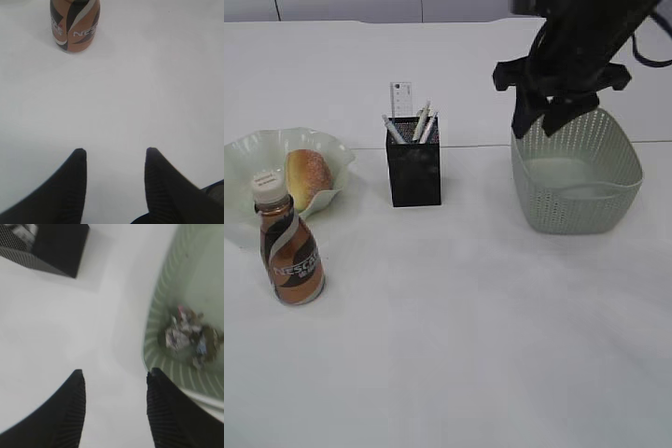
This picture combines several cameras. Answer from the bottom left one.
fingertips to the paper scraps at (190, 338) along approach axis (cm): 13.2
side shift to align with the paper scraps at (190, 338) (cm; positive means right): 8.9
